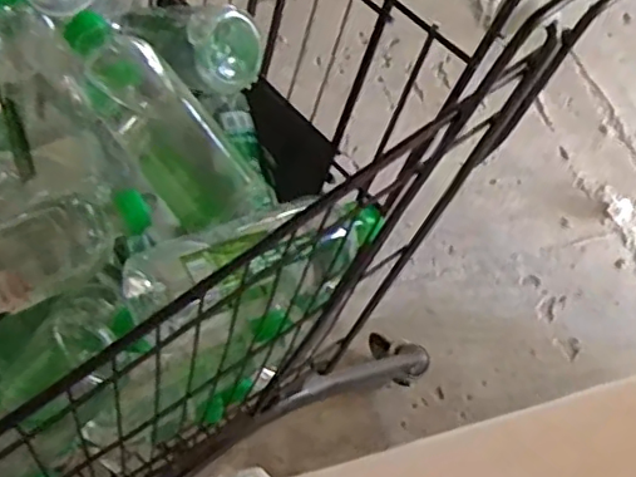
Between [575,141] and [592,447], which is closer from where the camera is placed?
[592,447]

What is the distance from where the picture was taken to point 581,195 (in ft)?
4.433

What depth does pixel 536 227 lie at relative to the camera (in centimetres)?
130.7

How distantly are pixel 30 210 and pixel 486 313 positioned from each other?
91.4cm

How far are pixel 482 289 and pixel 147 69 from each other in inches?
34.25

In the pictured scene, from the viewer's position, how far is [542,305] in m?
1.242

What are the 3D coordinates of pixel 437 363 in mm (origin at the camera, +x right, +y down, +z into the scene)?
(203, 213, 1233)

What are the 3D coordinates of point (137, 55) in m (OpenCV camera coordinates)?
(-0.141, -0.142, 0.535)

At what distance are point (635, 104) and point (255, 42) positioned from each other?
115.2 cm

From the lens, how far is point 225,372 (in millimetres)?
529

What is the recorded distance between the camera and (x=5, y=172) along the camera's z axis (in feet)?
1.806

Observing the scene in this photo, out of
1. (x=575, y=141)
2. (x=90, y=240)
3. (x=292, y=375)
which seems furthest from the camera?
(x=575, y=141)

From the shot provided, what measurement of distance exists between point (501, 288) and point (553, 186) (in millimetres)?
250

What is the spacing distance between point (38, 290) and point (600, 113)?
1.246 meters

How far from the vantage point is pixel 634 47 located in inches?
60.69

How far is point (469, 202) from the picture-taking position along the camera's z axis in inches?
52.13

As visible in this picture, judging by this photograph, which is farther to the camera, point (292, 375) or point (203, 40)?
point (292, 375)

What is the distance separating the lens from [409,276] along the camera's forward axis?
1272 millimetres

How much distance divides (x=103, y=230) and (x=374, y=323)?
0.806 metres

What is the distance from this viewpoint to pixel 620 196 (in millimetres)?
1322

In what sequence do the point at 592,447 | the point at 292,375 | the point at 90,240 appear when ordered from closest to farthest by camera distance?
the point at 592,447 → the point at 90,240 → the point at 292,375

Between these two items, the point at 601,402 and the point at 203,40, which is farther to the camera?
the point at 203,40

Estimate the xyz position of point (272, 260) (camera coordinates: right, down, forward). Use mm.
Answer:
(-27, 13, 415)
